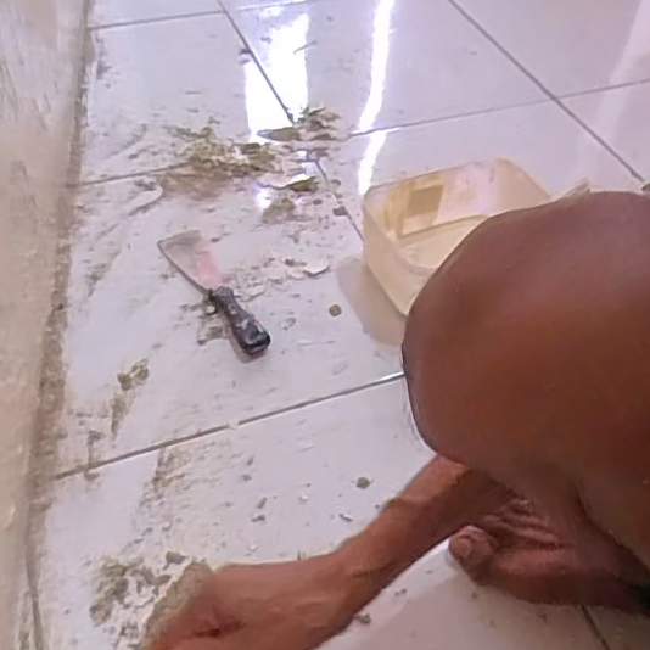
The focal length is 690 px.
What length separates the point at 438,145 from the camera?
103.3cm

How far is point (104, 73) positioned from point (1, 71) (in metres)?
0.465

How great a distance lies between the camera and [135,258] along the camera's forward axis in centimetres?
78.8

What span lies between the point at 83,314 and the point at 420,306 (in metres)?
0.557

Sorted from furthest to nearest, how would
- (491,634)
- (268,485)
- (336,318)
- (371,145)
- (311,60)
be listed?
(311,60)
(371,145)
(336,318)
(268,485)
(491,634)

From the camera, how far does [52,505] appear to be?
0.588m

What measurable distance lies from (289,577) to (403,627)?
0.161m

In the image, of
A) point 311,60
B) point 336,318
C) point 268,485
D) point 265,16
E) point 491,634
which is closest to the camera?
point 491,634

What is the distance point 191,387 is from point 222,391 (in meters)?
0.031

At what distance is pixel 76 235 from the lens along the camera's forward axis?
813 mm

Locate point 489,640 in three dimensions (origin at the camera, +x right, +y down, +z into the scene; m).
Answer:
(0.127, 0.243, 0.531)

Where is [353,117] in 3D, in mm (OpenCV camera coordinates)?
(49, -353, 1177)

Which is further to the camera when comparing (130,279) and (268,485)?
(130,279)

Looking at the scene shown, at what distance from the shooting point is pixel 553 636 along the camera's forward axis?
53.5cm

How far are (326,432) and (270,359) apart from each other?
0.102 metres

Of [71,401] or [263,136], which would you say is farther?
[263,136]

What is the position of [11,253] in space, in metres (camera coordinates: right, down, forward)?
(-0.286, -0.065, 0.630)

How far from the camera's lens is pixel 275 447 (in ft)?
2.073

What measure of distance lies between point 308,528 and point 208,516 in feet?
0.279

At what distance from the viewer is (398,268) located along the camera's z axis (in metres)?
0.679

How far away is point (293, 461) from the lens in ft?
2.048

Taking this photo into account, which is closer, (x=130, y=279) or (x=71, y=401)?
(x=71, y=401)

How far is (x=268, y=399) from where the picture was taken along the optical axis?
0.667 metres
